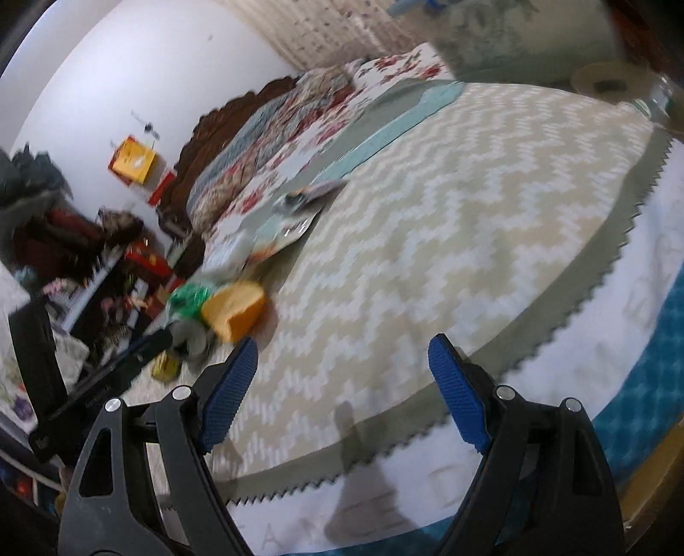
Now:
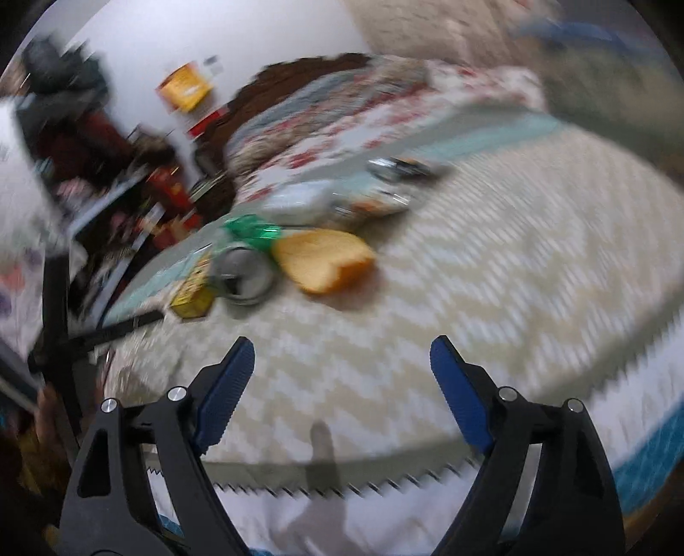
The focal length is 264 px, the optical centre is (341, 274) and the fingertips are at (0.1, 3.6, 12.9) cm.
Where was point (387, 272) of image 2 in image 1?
[282, 310]
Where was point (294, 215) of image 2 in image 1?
[222, 273]
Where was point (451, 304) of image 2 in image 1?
[324, 329]
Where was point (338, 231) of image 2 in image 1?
[247, 282]
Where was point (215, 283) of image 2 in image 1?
[171, 352]
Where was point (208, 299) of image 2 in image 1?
[176, 363]
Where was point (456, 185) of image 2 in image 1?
[344, 200]
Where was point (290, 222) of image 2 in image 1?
[221, 279]
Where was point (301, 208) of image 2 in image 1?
[225, 266]
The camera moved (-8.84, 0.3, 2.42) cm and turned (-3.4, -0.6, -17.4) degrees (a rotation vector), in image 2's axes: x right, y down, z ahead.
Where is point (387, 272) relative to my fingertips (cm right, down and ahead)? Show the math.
In image 1: (282, 310)
Lens distortion: small
Corrected for the turn = (282, 310) rotated by (3.4, 0.6, 17.4) degrees = (279, 276)
Disparity in x = 279 − 387 = -108 px
Pixels from centre = 279 − 341 = -62 px
Depth = (focal length × move right − pixels from centre × move ahead) ÷ disparity = (264 × (-8.84) − (-62) × 2.42) ÷ (-108) = (-2333.76 − (-150.04)) ÷ (-108) = -2183.72 ÷ (-108) = 20.2 cm
Right of the camera = (x − centre x) × depth ÷ focal length = (387 − 341) × 20.2 ÷ 264 = 3.5 cm
Down from the camera = (y − centre y) × depth ÷ focal length = (272 − 274) × 20.2 ÷ 264 = -0.2 cm
Offset = (right, down, depth) − fingertips = (3.5, -0.2, 20.2) − (0.1, 3.6, 12.9) = (3.4, -3.8, 7.3) cm
Is that point where the fingertips would close? no
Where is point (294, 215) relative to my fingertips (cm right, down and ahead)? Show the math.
In image 1: (222, 273)
Lens distortion: too large to triangulate
Depth by eye ≈ 30.1 cm
Right of the camera ≈ -5.6 cm
Down from the camera ≈ -6.9 cm
Offset = (right, down, depth) − fingertips = (-5.6, -6.9, 30.1) − (0.1, 3.6, 12.9) = (-5.7, -10.5, 17.2) cm
Is that point where the fingertips would close? no
